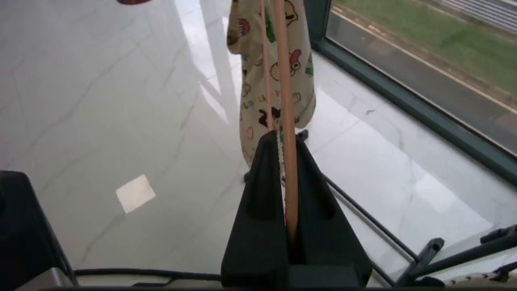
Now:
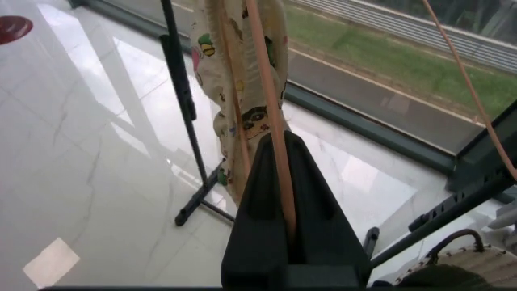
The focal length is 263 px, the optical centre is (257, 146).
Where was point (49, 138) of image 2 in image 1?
[158, 86]
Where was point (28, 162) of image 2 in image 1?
[140, 102]
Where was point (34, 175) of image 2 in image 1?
[142, 113]
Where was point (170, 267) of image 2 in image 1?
[231, 215]
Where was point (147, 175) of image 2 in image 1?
[228, 134]
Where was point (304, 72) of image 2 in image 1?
[402, 65]
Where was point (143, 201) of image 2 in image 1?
[220, 155]
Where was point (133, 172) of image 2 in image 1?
[217, 128]
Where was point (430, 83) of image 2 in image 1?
out of view
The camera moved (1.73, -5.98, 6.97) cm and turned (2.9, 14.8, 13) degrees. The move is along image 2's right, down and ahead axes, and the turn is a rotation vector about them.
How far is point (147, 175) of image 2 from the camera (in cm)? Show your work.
Same point in image 1: (228, 134)
Lens distortion: small
Without the rotation = (228, 134) rotated by (-2.9, -14.8, -13) degrees = (156, 162)
Shift in y = 162 − 175 = -13 px
Pixels from centre = 162 − 146 = 16 px
Depth = (focal length × move down − pixels from centre × move ahead) / shift = (263 × (-5.98) − 16 × 6.97) / (-13) = (-1572.74 − 111.52) / (-13) = -1684.26 / (-13) = 129.6 cm
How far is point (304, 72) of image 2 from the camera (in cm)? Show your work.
Same point in image 1: (402, 65)
Lens distortion: small
Without the rotation = (402, 65) rotated by (-2.9, -14.8, -13) degrees = (304, 66)
Shift in y = 66 − 72 = -6 px, too small to triangulate
Estimated depth ≈ 147.6 cm
